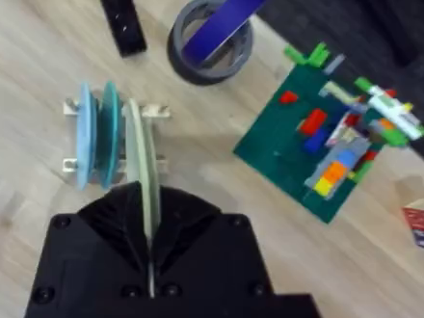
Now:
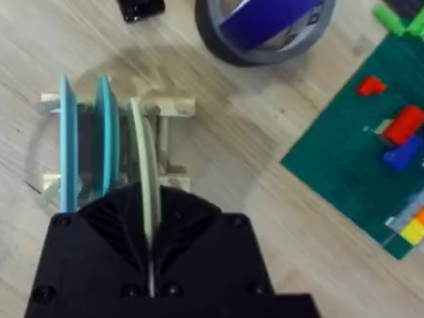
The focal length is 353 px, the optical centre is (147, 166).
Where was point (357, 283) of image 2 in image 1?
[299, 245]
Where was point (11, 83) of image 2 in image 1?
[41, 96]
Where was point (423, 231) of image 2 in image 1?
[329, 186]
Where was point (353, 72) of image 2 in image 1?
[275, 89]
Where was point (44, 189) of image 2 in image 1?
[64, 173]
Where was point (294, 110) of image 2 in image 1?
[239, 114]
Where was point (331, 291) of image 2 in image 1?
[281, 252]
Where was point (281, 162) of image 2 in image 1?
[234, 151]
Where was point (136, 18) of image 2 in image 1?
[128, 54]
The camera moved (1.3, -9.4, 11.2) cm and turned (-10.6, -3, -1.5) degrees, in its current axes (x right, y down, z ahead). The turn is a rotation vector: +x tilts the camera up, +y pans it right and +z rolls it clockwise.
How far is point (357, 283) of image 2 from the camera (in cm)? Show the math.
Match in image 1: (299, 245)
Lens distortion: small
Without the rotation = (299, 245) rotated by (10.6, 3, 1.5) degrees = (316, 184)
Disparity in y = 184 - 283 = -99 px
Pixels from centre = 184 - 166 = 18 px
Depth = (focal length * move down - pixels from centre * move ahead) / disparity = (353 * (-9.4) - 18 * 11.2) / (-99) = (-3318.2 - 201.6) / (-99) = -3519.8 / (-99) = 35.6 cm
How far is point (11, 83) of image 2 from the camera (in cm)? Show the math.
Match in image 1: (41, 96)
Lens distortion: small
Without the rotation = (41, 96) rotated by (10.6, 3, 1.5) degrees = (58, 24)
Disparity in y = 24 - 83 = -59 px
Pixels from centre = 24 - 166 = -142 px
Depth = (focal length * move down - pixels from centre * move ahead) / disparity = (353 * (-9.4) - (-142) * 11.2) / (-59) = (-3318.2 - (-1590.4)) / (-59) = -1727.8 / (-59) = 29.3 cm
